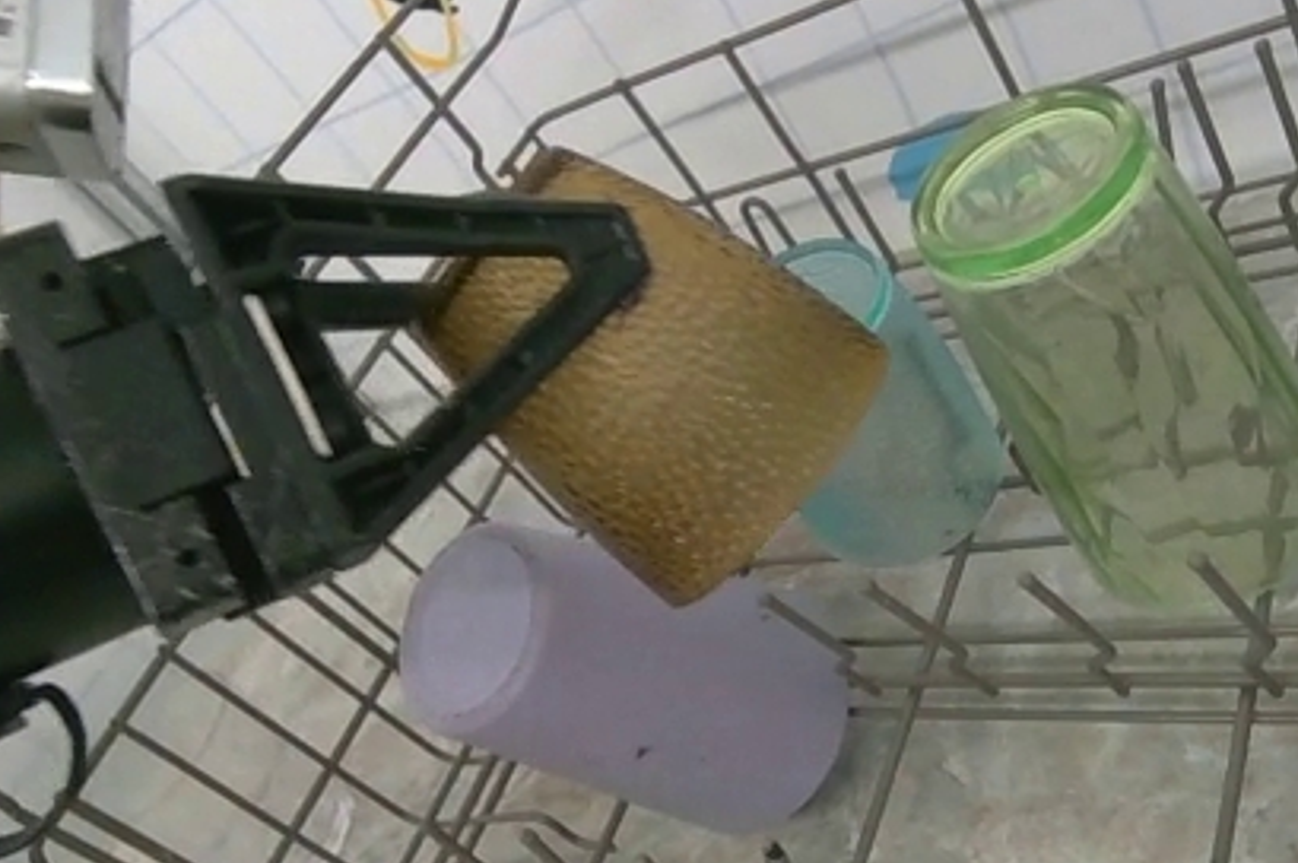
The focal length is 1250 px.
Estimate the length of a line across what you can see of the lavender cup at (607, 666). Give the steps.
Real span ≈ 15.0 cm
Endpoints: (409, 605), (846, 740)
Span in pixels = √((846 − 409)² + (740 − 605)²) = 457 px
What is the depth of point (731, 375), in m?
0.24
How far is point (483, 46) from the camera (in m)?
0.68
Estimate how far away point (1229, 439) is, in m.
0.33
